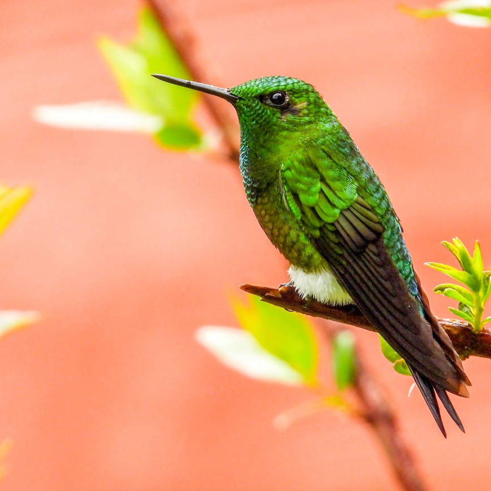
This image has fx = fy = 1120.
the hummingbird at (335, 225) width, estimated: 26 mm
